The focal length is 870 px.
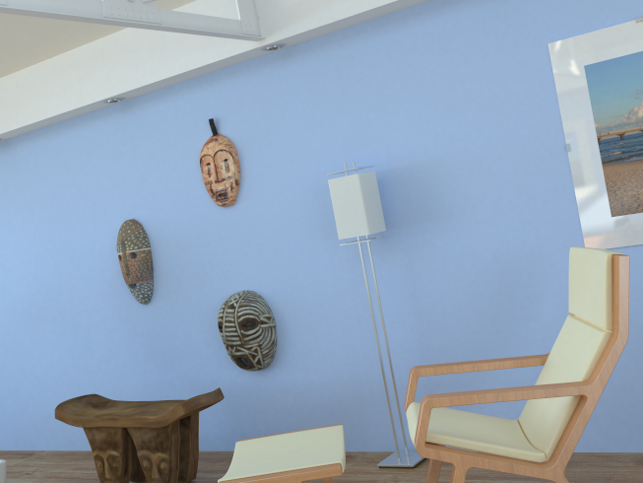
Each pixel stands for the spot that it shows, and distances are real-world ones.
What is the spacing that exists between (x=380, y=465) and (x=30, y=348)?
2915mm

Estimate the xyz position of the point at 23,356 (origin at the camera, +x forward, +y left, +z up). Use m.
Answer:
(6.10, 2.12, -0.82)

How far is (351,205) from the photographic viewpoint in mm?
4279

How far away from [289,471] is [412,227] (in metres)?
1.69

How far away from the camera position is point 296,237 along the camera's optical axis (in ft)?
15.6

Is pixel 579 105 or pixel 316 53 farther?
pixel 316 53

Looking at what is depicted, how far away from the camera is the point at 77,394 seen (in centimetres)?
585

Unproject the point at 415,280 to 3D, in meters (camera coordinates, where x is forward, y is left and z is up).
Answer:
(4.43, -0.47, -0.19)

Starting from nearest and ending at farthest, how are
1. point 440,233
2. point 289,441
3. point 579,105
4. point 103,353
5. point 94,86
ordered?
point 289,441 → point 579,105 → point 440,233 → point 94,86 → point 103,353

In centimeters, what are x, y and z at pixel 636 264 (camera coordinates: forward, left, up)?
(387, -136, -10)

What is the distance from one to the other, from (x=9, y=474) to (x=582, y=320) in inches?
154

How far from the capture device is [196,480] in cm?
470

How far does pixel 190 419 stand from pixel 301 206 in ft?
4.18

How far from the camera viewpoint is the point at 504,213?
4.15 meters

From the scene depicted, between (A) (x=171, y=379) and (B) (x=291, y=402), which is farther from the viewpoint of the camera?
(A) (x=171, y=379)

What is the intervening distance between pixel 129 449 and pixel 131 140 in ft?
6.12

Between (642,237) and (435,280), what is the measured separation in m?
0.99

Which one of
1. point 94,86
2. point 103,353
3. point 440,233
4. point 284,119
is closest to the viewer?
point 440,233

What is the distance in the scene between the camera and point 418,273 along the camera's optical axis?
4412 millimetres

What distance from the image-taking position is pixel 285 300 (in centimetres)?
486

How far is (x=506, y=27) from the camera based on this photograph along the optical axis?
159 inches

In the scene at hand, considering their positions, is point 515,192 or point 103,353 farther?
point 103,353

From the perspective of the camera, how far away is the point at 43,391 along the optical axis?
6.03m
